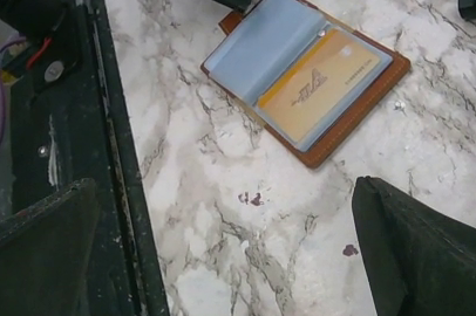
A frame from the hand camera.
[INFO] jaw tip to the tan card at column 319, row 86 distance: 20.8 centimeters
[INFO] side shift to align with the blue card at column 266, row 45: Right 2.5 centimeters
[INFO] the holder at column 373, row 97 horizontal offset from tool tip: Right 9.6 centimeters
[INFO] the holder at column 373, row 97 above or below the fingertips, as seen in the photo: Above
